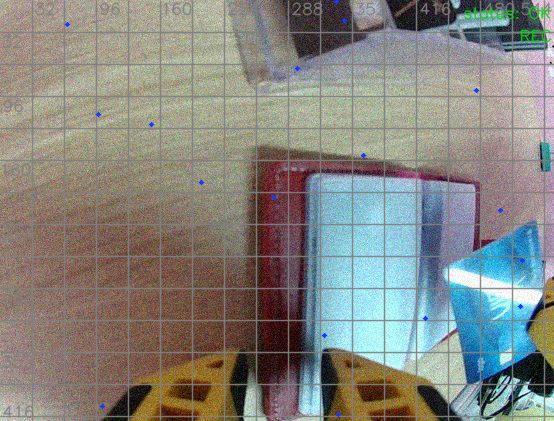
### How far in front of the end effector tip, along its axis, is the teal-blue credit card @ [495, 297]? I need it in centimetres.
1.4 centimetres

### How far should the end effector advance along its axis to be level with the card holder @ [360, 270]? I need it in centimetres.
2.0 centimetres

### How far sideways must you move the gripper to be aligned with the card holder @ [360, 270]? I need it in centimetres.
right: 2.6 centimetres

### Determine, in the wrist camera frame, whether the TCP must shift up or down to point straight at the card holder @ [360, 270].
up

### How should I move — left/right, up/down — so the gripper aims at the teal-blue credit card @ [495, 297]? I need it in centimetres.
right: 9.8 centimetres and up: 0.5 centimetres

